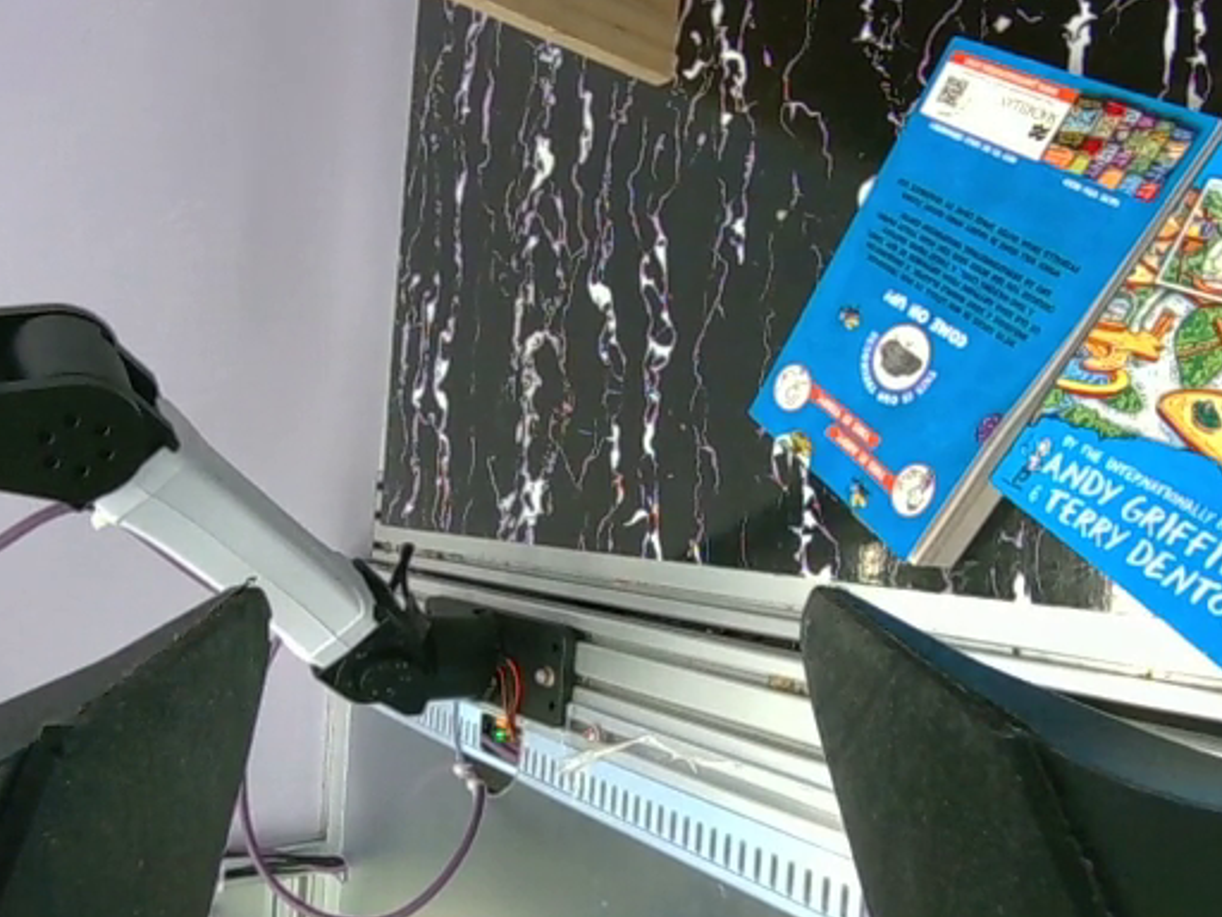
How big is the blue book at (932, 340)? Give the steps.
Actual size ≈ 19.5 cm
Opposite edges: (838, 496), (1090, 82)
Size in the image = √((1090 - 838)² + (496 - 82)²) = 485 px
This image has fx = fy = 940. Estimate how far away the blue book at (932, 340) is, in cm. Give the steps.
Depth = focal length × actual size / size in the image = 940 × 19.5 / 485 = 37.8 cm
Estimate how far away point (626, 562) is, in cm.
60.1
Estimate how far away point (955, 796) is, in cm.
9.5
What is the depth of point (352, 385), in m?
0.963
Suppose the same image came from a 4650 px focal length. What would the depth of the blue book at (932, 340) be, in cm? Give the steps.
Depth = focal length × actual size / size in the image = 4650 × 19.5 / 485 = 187.0 cm
